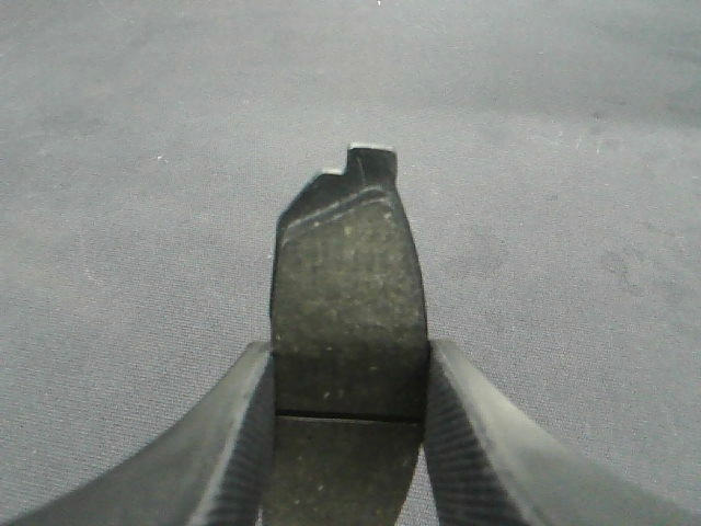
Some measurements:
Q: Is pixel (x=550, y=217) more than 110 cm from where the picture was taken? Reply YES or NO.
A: NO.
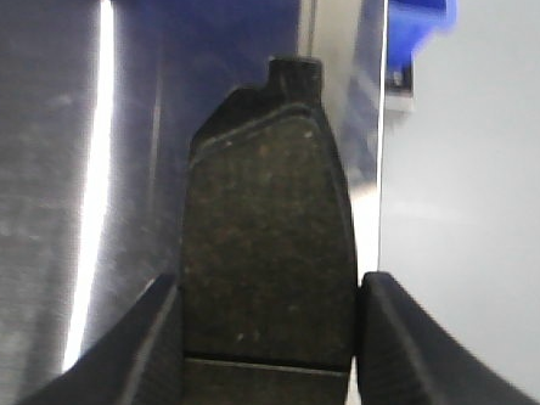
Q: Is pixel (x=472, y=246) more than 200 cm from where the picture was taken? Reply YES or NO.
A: NO.
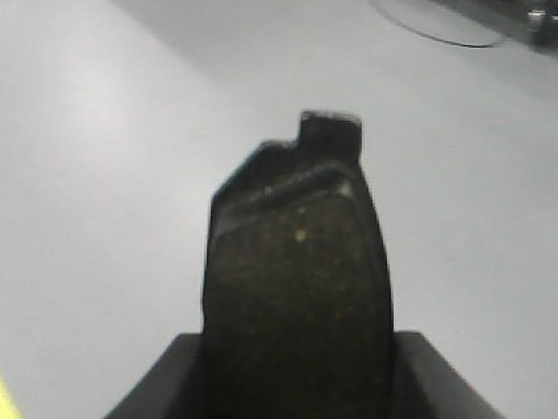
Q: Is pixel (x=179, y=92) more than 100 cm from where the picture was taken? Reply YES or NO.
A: YES.
